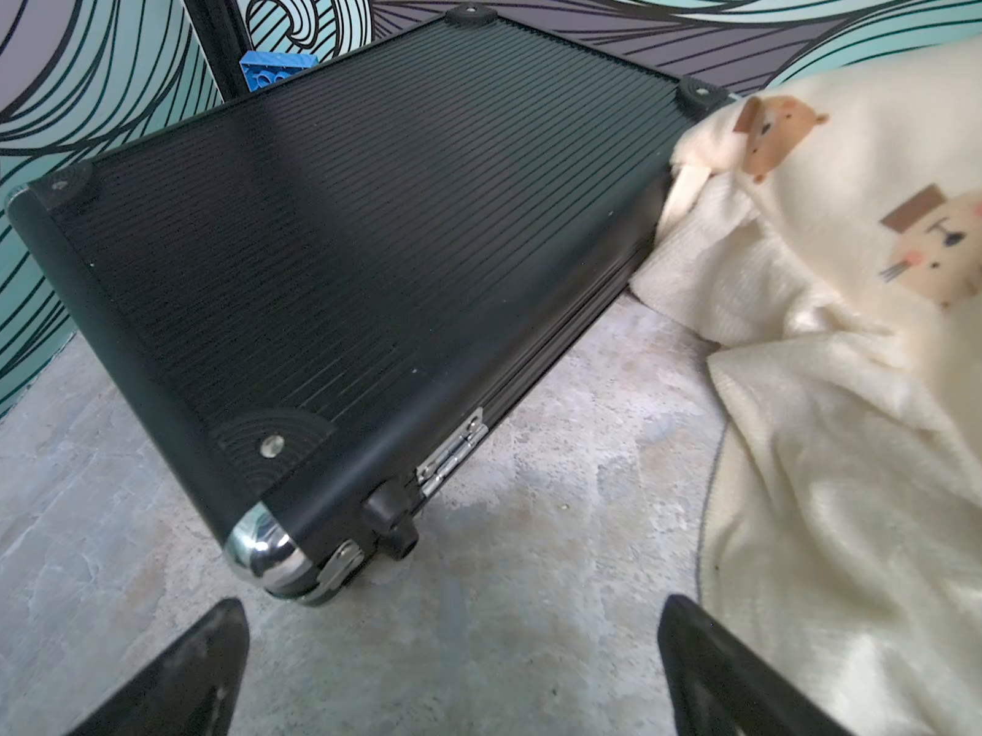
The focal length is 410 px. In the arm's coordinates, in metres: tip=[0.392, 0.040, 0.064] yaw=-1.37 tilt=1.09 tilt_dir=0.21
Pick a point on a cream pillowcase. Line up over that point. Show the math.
Cream pillowcase: at (860, 381)
Where the gripper would land: (457, 630)
Offset right in the image: about 0.127 m
Offset up in the image: about 0.057 m
Image right, in the arm's axes = (cos(yaw), sin(yaw)) = (cos(-1.37), sin(-1.37)) = (0.199, -0.980)
Image up, in the arm's axes = (-sin(yaw), cos(yaw)) = (0.980, 0.199)
Move = offset right * image right + offset up * image up = 0.127 * (0.199, -0.980) + 0.057 * (0.980, 0.199) = (0.081, -0.113) m
Target = tip + move = (0.392, 0.040) + (0.081, -0.113) = (0.473, -0.073) m
Length of the move = sqrt(0.081^2 + (-0.113)^2) = 0.139 m
Already lined up (within 0.02 m)? 0.139 >= 0.02, so no
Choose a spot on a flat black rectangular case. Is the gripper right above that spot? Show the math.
Flat black rectangular case: at (348, 254)
Where the gripper would land: (457, 630)
Offset right in the image: about -0.038 m
Offset up in the image: about 0.108 m
Image right, in the arm's axes = (cos(yaw), sin(yaw)) = (cos(-1.37), sin(-1.37)) = (0.199, -0.980)
Image up, in the arm's axes = (-sin(yaw), cos(yaw)) = (0.980, 0.199)
Move = offset right * image right + offset up * image up = -0.038 * (0.199, -0.980) + 0.108 * (0.980, 0.199) = (0.098, 0.059) m
Target = tip + move = (0.392, 0.040) + (0.098, 0.059) = (0.490, 0.099) m
Length of the move = sqrt(0.098^2 + 0.059^2) = 0.114 m
Lined up (within 0.02 m)? 0.114 >= 0.02, so no
